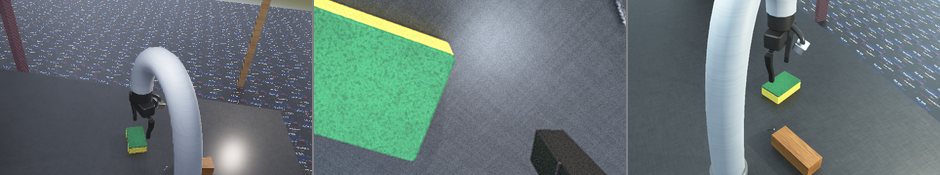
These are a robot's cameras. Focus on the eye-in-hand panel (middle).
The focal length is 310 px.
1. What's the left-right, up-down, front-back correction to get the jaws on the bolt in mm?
right by 130 mm, up by 32 mm, forward by 104 mm
